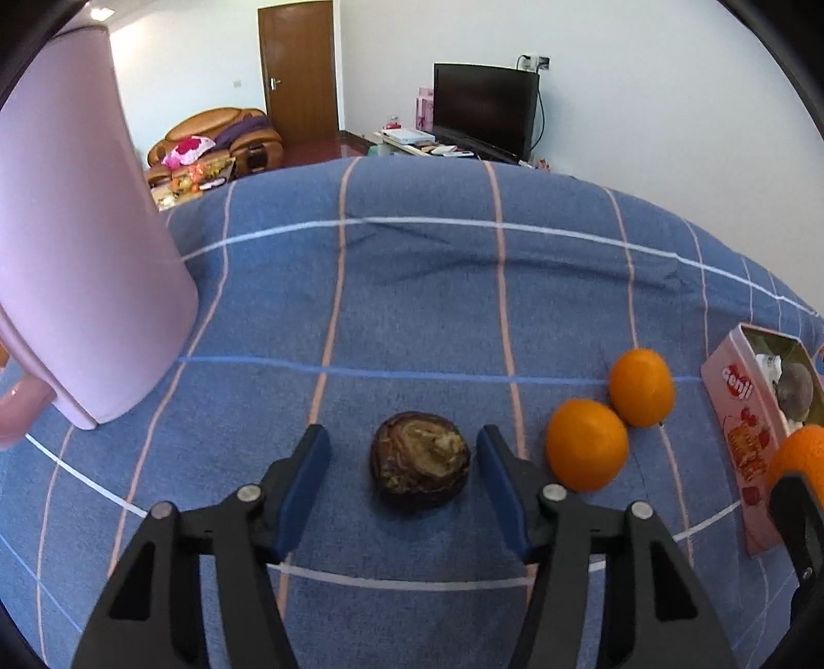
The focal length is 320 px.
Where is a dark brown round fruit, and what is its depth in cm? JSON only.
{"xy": [419, 466], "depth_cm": 9.8}
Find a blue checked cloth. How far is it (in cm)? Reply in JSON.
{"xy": [413, 287], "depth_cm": 16.9}
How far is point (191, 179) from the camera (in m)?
1.234
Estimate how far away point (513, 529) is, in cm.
6.9
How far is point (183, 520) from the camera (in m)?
0.061
